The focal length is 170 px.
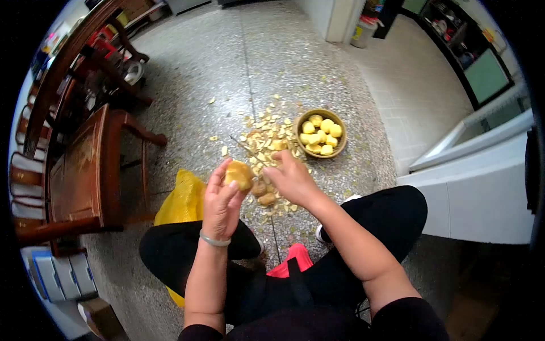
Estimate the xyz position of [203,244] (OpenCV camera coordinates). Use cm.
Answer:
(-12.7, 13.1, 27.4)

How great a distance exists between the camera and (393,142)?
724mm

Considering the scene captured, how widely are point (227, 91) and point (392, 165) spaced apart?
894 millimetres

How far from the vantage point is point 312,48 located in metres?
0.83

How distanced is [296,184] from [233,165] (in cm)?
10.7

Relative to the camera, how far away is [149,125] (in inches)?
31.23

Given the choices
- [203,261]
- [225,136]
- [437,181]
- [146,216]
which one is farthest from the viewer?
[225,136]

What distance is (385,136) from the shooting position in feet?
2.40

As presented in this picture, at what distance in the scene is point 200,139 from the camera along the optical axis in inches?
29.67

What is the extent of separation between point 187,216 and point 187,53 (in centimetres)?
102.2

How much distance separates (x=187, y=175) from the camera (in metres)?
0.65

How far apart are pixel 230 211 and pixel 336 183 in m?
0.52

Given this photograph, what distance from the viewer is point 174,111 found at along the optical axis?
794 millimetres

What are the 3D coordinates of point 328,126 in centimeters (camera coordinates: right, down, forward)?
(22.8, -18.7, 69.2)

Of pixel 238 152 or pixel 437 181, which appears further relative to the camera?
pixel 238 152

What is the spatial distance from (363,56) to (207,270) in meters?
1.29

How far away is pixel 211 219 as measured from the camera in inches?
10.67

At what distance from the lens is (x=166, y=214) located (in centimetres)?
57.8

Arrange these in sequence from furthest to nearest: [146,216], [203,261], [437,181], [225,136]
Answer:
[225,136] > [146,216] > [437,181] > [203,261]

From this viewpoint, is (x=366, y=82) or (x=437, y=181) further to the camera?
(x=366, y=82)

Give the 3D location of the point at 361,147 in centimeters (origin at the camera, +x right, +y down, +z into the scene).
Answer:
(39.8, -10.7, 72.1)

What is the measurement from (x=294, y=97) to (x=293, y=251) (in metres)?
0.67
